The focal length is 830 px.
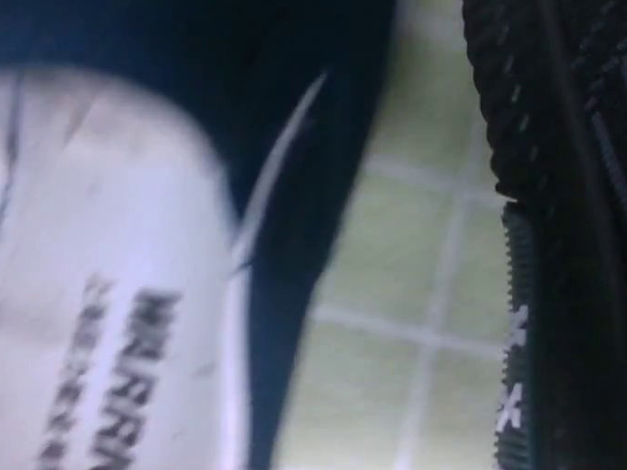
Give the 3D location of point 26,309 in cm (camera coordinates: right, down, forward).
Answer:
(-5.9, 1.5, 18.1)

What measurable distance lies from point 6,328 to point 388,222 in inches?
3.51

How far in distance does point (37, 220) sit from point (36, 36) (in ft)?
0.127

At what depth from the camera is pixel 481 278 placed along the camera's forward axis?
219 mm

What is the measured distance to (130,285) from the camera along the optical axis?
187 millimetres

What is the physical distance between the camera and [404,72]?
211 mm

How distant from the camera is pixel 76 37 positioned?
184 millimetres

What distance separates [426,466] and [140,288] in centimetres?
8.6

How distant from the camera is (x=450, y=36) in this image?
21.5 cm

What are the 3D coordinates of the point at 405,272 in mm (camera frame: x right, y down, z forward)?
(23, 10, 212)

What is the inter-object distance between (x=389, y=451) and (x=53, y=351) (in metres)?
0.084

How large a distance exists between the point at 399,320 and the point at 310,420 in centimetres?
3.3

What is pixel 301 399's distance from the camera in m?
0.203

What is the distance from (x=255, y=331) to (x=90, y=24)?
0.249 ft

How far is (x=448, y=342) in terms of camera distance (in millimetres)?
216

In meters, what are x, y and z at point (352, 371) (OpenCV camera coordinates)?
(0.010, 0.034, 0.207)

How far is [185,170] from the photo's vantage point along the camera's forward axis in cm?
18.9

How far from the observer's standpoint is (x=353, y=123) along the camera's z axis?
0.676ft
